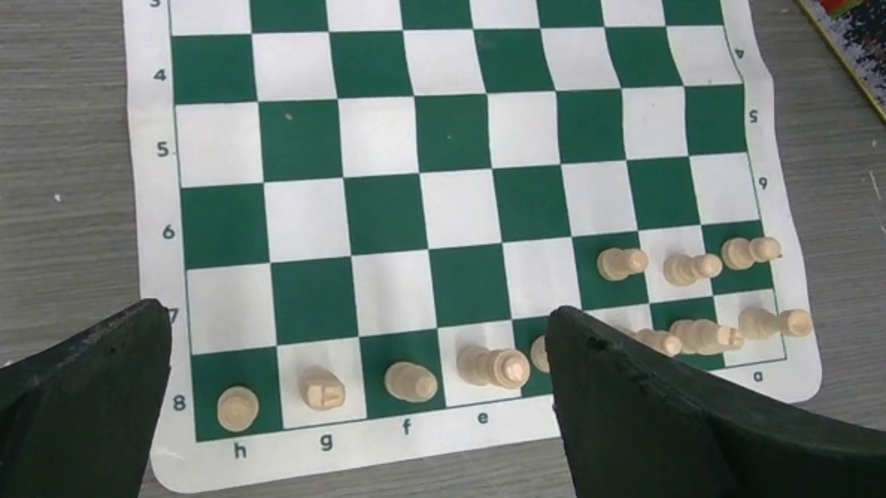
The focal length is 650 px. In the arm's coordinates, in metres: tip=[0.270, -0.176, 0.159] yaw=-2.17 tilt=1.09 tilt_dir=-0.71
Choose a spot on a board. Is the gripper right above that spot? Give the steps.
Board: pixel (443, 112)
Going straight down, the gripper lands at: (296, 346)
Offset right in the image: about 0.068 m
Offset up in the image: about 0.113 m
Image right, in the arm's axes = (cos(yaw), sin(yaw)) = (cos(-2.17), sin(-2.17)) = (-0.564, -0.826)
Image up, in the arm's axes = (-sin(yaw), cos(yaw)) = (0.826, -0.564)
Move = offset right * image right + offset up * image up = 0.068 * (-0.564, -0.826) + 0.113 * (0.826, -0.564) = (0.055, -0.120) m
New position = tip + move = (0.270, -0.176) + (0.055, -0.120) = (0.325, -0.296) m
Length of the move = sqrt(0.055^2 + (-0.120)^2) = 0.132 m
Lined up (within 0.02 m)? 0.132 >= 0.02, so no
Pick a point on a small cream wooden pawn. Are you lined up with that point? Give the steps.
Small cream wooden pawn: pixel (685, 269)
Going straight down, the gripper lands at: (296, 346)
Offset right in the image: about 0.186 m
Offset up in the image: about 0.038 m
Image right, in the arm's axes = (cos(yaw), sin(yaw)) = (cos(-2.17), sin(-2.17)) = (-0.564, -0.826)
Image up, in the arm's axes = (-sin(yaw), cos(yaw)) = (0.826, -0.564)
Move = offset right * image right + offset up * image up = 0.186 * (-0.564, -0.826) + 0.038 * (0.826, -0.564) = (-0.074, -0.175) m
New position = tip + move = (0.270, -0.176) + (-0.074, -0.175) = (0.196, -0.351) m
Length of the move = sqrt((-0.074)^2 + (-0.175)^2) = 0.190 m
Lined up (within 0.02 m)? 0.190 >= 0.02, so no
